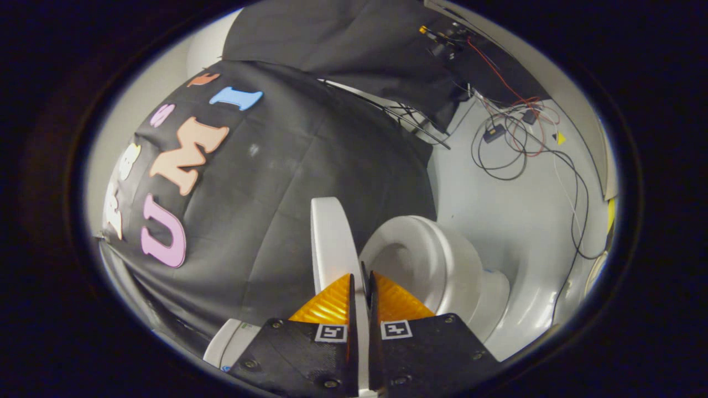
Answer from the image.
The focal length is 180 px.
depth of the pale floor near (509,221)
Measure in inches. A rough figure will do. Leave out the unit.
16
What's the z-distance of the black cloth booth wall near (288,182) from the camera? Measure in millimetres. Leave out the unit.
630
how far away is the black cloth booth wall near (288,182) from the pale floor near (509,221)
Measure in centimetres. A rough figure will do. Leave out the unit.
76
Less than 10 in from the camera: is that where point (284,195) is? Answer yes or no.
no
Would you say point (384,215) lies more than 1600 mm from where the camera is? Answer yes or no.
no
